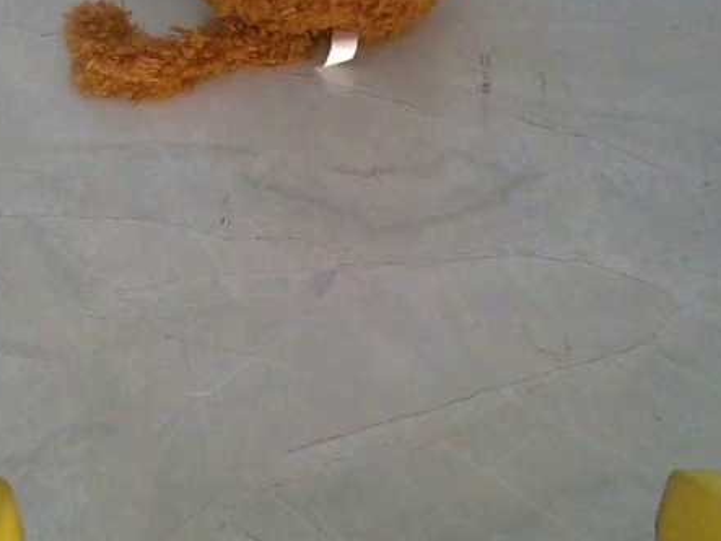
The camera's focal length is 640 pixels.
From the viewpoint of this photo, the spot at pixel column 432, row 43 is 27 cm away.
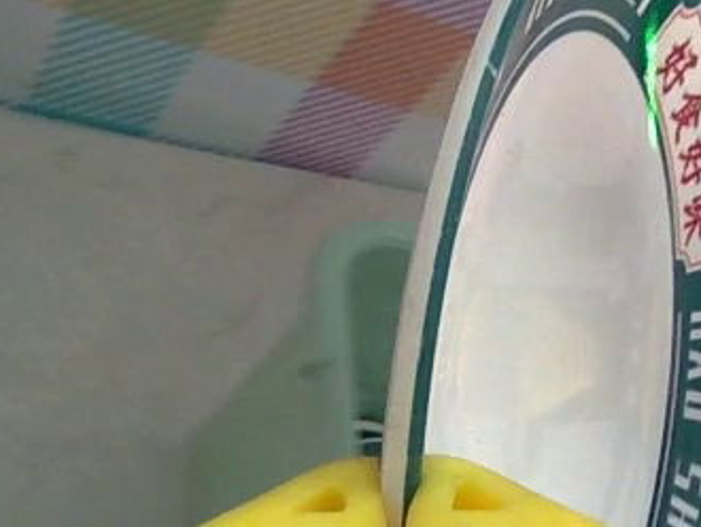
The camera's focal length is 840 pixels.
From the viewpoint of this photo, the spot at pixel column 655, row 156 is 19 cm away.
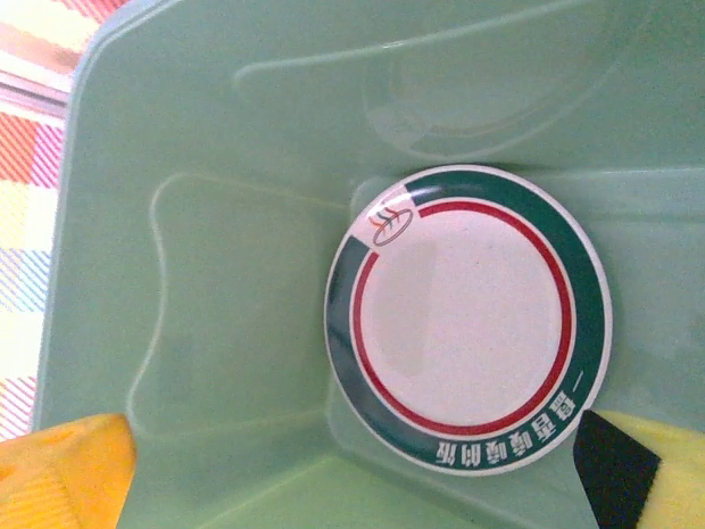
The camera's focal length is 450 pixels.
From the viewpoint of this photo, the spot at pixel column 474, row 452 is 25 cm away.
